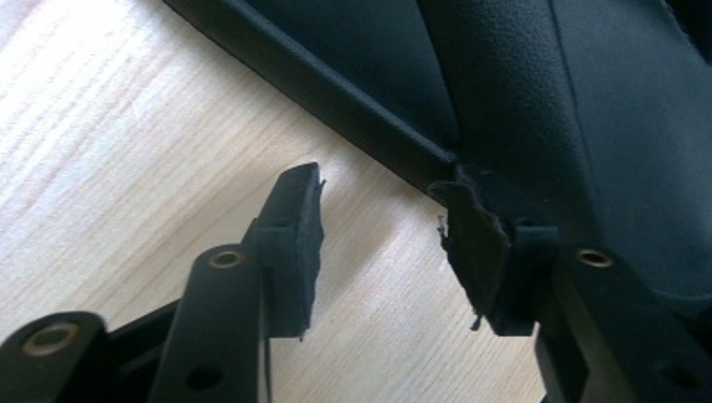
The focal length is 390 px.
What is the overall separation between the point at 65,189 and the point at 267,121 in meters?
0.058

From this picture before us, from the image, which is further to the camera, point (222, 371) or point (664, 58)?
point (664, 58)

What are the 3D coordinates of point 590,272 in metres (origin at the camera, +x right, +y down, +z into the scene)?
(0.042, 0.013, 0.069)

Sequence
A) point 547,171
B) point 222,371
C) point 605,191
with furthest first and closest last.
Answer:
point 605,191 → point 547,171 → point 222,371

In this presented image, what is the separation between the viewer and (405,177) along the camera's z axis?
0.418 ft

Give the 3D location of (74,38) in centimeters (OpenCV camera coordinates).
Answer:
(-7.6, -4.4, 10.5)

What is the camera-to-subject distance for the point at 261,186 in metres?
0.119

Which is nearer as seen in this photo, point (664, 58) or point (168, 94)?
point (168, 94)

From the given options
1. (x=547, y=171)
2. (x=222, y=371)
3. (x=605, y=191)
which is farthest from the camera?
(x=605, y=191)

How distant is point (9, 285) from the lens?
0.104m

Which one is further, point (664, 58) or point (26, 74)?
point (664, 58)

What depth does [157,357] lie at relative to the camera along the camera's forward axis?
0.212ft

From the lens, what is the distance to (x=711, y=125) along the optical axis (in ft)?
0.482

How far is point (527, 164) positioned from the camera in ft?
0.329

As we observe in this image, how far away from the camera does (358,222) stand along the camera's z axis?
128mm

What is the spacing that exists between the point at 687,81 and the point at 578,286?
0.433 ft

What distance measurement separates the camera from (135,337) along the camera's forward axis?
6.7cm

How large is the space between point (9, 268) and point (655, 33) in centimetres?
22.1

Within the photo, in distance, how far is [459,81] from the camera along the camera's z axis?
3.77 inches

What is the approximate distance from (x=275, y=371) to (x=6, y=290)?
76 mm

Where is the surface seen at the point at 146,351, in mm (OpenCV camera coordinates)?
(-36, 26, 67)

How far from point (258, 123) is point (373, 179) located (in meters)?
0.040

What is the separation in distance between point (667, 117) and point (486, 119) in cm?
9.5
